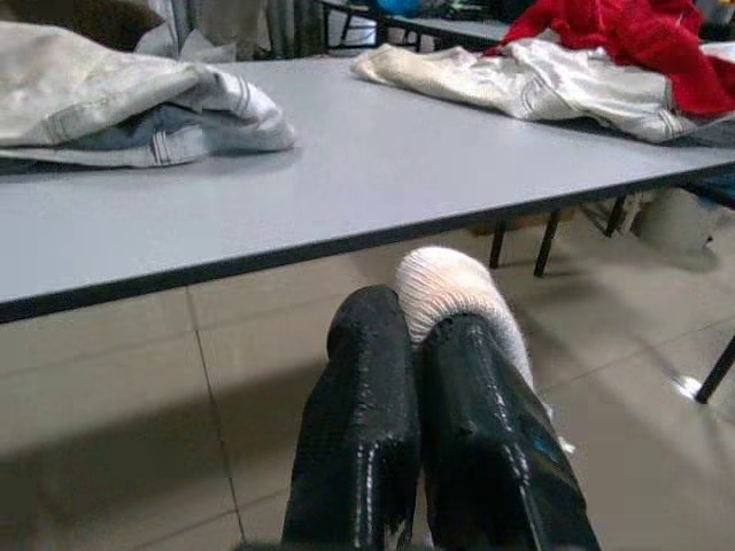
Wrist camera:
Q: Can you tell how far the surface at [639, 54] is from the camera (mm)? Roughly is fine.
A: roughly 602 mm
Q: Need depth of the surface at [71, 45] from the camera. (in mm) Roughly is fine.
A: roughly 520 mm
Q: What's the z-distance of the surface at [78, 39] from the camera (mm)? Roughly is fine.
A: roughly 531 mm
Q: How far into the scene is the surface at [420, 350], counting from the camera (mm)? Roughly is fine.
A: roughly 78 mm
Q: What's the depth of the surface at [679, 29] in this frame (mm)? Roughly is fine.
A: roughly 568 mm
